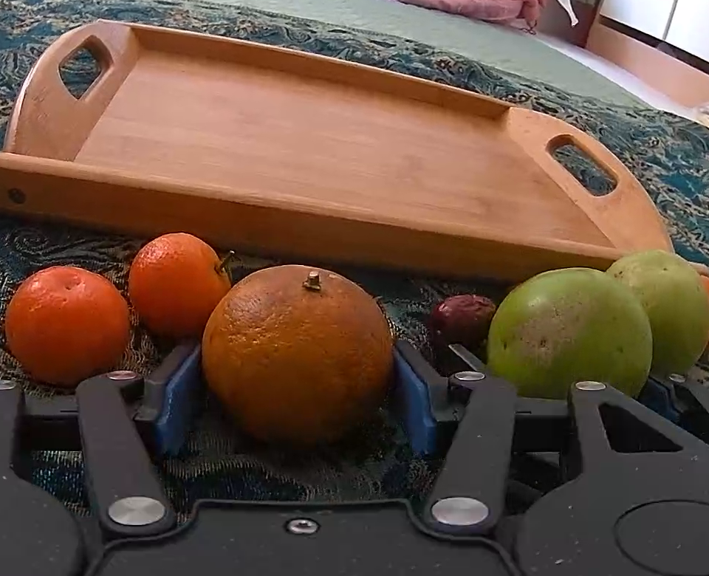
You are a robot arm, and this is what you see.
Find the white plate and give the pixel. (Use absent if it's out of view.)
absent
Which is the closer of the two, point (293,391) or point (80,194)?
Point (293,391).
Let me check the distance from point (229,298) to the big orange near (296,351). (in cm)
(Use absent if it's out of view.)
2.4 cm.
Is it the wooden tray near (306,136) or point (574,77) that's closer to the camera? (Use absent if it's out of view.)
The wooden tray near (306,136).
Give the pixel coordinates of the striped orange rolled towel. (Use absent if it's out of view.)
absent
